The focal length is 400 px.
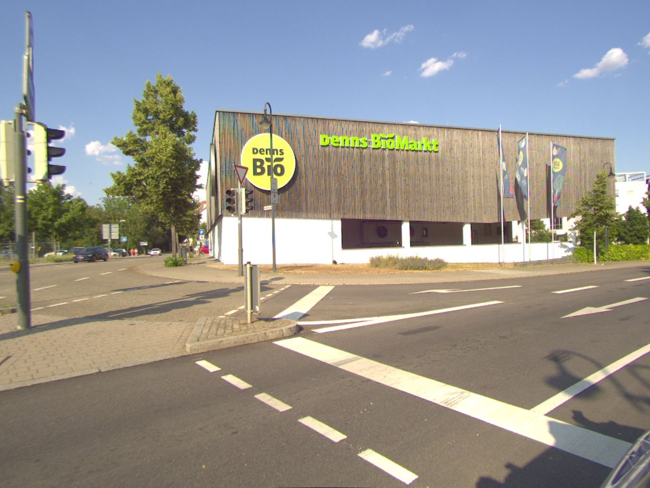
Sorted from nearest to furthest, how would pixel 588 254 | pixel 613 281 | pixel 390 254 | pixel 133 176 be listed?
pixel 613 281, pixel 133 176, pixel 390 254, pixel 588 254

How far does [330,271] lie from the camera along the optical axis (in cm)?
1721

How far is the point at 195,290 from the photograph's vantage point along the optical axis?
11.6 m

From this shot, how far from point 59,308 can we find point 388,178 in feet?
63.0

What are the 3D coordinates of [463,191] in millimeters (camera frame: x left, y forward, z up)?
(-9025, 26112, 3263)

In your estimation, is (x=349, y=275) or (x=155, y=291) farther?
(x=349, y=275)

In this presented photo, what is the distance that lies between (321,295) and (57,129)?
6.70 m

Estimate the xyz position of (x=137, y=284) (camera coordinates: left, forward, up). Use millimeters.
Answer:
(6252, 13536, -1298)

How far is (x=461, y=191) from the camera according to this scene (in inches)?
1027

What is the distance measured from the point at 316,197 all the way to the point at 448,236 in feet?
48.4

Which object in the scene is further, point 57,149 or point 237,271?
point 237,271

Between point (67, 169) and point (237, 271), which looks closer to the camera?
point (67, 169)

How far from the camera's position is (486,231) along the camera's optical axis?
3452cm

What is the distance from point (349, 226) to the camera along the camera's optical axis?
100ft

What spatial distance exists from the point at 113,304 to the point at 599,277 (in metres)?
17.2

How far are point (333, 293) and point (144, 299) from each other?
4853 millimetres

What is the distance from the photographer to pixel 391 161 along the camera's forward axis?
2457cm

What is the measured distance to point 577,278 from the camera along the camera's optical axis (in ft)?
50.9

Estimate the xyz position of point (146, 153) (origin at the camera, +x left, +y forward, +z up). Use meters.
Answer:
(8.82, 19.95, 4.28)

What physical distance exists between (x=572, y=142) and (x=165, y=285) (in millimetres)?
29178

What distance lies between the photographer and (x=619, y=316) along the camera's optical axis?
790cm

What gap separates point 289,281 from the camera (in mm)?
13874

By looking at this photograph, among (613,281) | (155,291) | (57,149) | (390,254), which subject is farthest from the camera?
(390,254)
